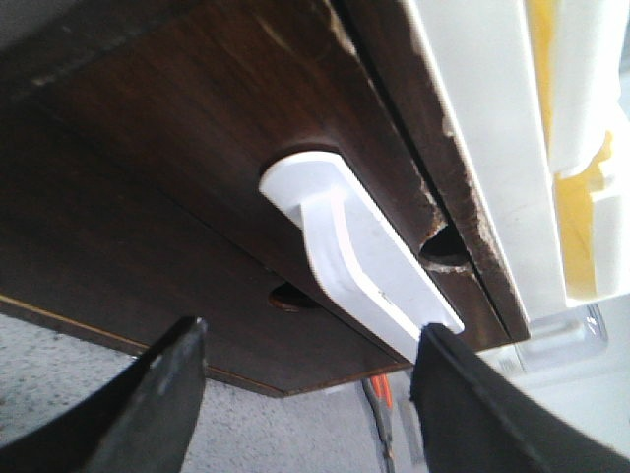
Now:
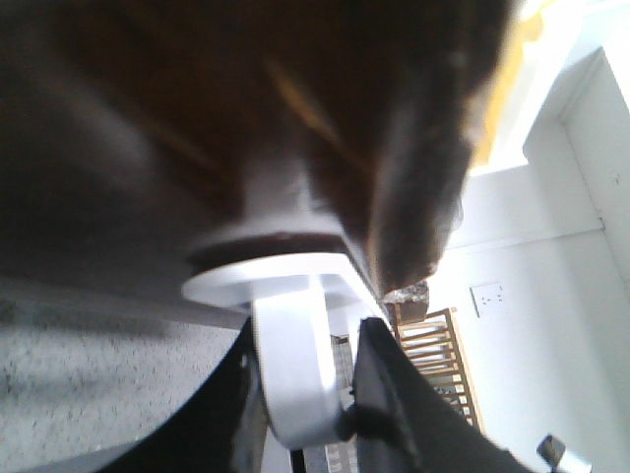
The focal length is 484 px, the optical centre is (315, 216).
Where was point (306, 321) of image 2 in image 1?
moved
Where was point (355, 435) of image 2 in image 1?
on the gripper
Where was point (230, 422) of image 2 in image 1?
on the gripper
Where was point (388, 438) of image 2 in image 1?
on the gripper
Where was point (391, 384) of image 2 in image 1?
on the gripper
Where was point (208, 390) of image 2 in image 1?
on the gripper
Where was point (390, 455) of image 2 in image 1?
on the gripper
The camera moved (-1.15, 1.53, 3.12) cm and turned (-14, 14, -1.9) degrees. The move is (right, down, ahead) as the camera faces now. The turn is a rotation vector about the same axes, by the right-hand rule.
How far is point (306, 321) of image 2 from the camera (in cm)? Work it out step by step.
Match in image 1: it moved, so can't triangulate
Depth by eye ≈ 8.7 cm
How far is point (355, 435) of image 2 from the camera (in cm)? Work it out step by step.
Match in image 1: it moves with the camera, so can't triangulate
Depth by eye ≈ 7.0 cm
